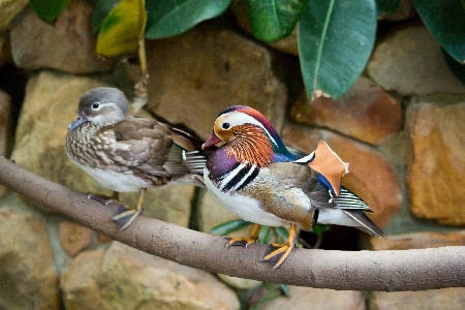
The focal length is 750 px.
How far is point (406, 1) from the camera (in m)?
1.743
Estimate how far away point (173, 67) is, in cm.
189.0
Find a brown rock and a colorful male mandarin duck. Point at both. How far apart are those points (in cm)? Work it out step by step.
Brown rock: at (211, 78), depth ≈ 185.0 cm
Colorful male mandarin duck: at (277, 182), depth ≈ 134.4 cm
Gap in the image plane ≈ 27.2 cm
Depth gap = 185.0 - 134.4 = 50.6 cm
Straight-line distance = sqrt(gap in the image plane^2 + depth gap^2) = sqrt(27.2^2 + 50.6^2) = 57.4 cm
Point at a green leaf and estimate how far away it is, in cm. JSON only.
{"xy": [229, 226], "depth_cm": 180.2}
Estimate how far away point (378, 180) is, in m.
1.819
